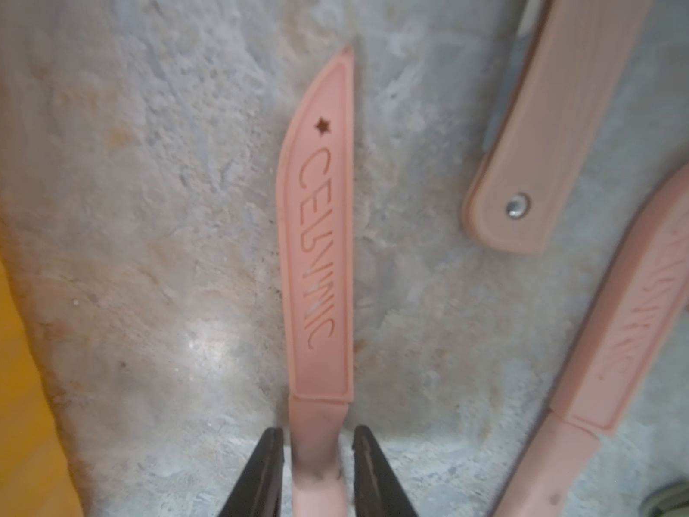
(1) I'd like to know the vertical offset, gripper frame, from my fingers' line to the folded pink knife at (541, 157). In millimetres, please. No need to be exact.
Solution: A correction of 80 millimeters up.
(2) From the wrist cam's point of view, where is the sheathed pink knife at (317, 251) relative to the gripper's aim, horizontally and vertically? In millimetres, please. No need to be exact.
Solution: The offset is 1 millimeter left and 58 millimeters up.
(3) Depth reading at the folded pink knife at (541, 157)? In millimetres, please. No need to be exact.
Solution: Maybe 69 millimeters.
